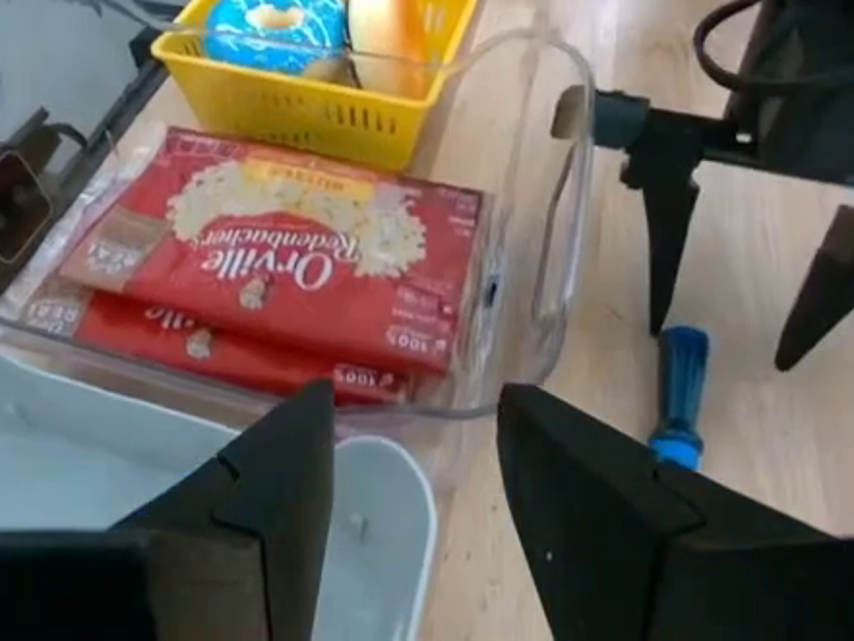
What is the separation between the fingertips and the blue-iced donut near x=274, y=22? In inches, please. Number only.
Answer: 10.8
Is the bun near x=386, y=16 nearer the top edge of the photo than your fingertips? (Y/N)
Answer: Y
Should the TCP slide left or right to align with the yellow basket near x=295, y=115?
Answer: left
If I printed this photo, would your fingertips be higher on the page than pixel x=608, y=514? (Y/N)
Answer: Y
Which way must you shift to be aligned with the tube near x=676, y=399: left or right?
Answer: right
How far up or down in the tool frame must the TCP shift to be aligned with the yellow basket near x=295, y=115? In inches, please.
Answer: up 1.2
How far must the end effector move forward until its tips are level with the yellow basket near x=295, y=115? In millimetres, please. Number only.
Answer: 227
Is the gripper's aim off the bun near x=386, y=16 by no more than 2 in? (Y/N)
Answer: N
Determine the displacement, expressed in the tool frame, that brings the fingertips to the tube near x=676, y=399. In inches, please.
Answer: right 4.8, then down 2.9, then forward 5.0
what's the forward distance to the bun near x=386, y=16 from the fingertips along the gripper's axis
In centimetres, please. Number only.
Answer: 24.1
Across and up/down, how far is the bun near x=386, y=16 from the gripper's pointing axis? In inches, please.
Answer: right 0.2, then up 3.0
